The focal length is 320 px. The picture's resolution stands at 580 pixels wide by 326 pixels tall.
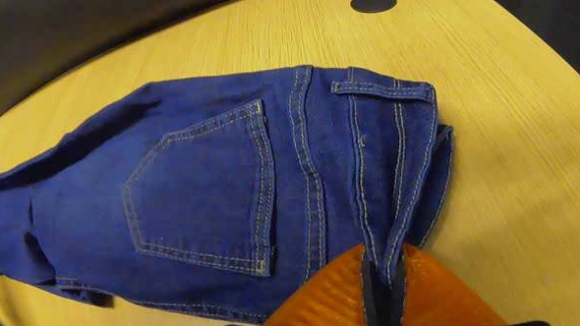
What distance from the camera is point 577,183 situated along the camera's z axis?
135mm

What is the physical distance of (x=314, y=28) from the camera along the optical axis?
310 mm

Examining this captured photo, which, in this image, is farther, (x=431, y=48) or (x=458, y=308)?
(x=431, y=48)

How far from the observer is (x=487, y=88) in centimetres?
19.8

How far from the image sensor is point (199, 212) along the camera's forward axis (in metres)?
0.195

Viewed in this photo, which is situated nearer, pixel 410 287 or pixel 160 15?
pixel 410 287

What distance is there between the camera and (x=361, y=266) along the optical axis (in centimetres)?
12.6

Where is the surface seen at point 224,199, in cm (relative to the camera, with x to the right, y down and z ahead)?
(-4.2, 2.7, 19.5)

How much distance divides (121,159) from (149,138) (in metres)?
0.036

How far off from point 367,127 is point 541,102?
13.8 centimetres

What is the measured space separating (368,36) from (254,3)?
0.212 m

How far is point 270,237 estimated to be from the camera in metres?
0.174

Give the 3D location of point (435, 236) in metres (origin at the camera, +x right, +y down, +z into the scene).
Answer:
(0.077, 0.049, 0.158)

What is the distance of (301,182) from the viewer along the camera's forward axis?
0.186 metres

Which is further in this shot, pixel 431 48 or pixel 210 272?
pixel 431 48

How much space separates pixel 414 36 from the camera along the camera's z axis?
25.7 centimetres

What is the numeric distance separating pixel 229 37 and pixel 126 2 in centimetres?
22.3

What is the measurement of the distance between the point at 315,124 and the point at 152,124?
15.1 cm

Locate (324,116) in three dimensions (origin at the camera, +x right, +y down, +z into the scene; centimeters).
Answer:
(2.2, -3.4, 19.9)

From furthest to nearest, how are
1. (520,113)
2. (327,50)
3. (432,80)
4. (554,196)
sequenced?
(327,50), (432,80), (520,113), (554,196)

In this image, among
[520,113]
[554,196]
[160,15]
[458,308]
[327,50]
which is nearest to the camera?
[458,308]

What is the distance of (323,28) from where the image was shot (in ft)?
1.002

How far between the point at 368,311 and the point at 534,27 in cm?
71.7
